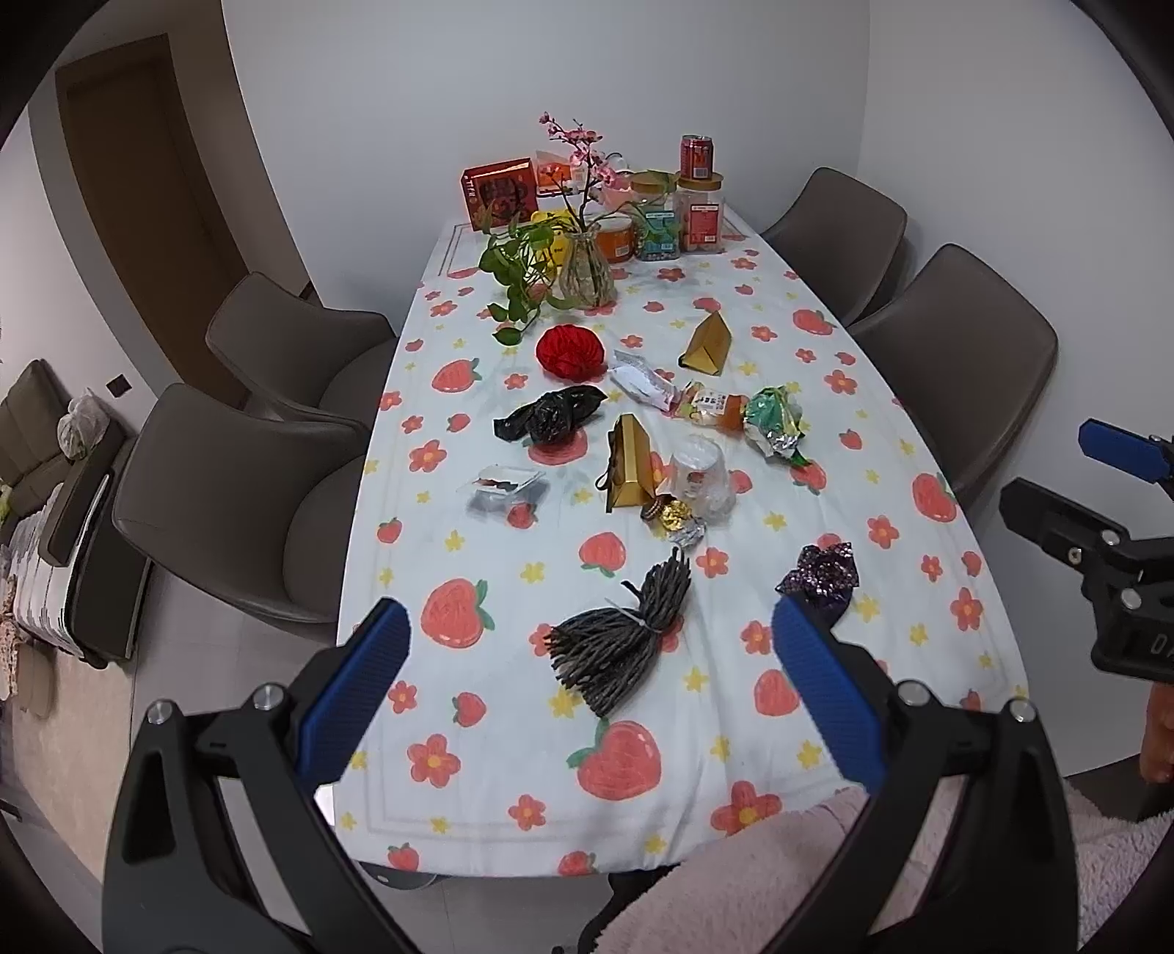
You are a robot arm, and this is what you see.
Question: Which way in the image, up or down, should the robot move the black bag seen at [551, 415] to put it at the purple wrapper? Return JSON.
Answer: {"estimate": "down"}

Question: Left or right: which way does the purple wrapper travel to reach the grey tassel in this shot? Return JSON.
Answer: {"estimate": "left"}

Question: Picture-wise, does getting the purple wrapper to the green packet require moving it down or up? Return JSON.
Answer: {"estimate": "up"}

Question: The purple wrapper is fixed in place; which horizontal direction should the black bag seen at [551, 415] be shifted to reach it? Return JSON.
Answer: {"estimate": "right"}

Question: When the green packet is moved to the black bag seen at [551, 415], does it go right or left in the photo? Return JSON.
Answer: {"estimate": "left"}

